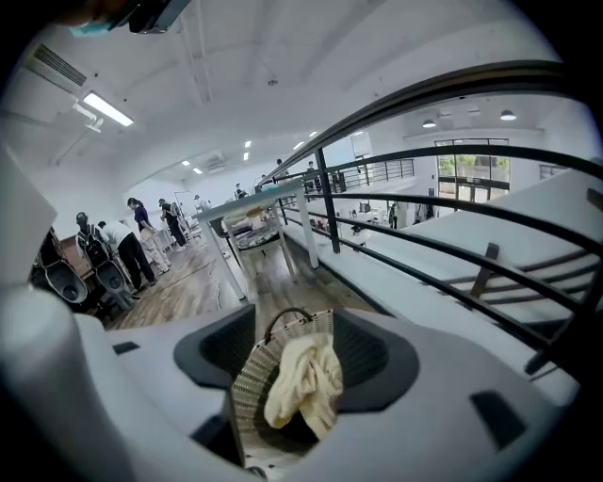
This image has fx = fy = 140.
the spot at pixel x=186, y=274 depth (from camera) (m): 1.8
the spot at pixel x=195, y=261 depth (from camera) (m): 2.2
the spot at pixel x=394, y=182 depth (from camera) (m): 4.9
the spot at pixel x=307, y=289 depth (from camera) (m): 1.0
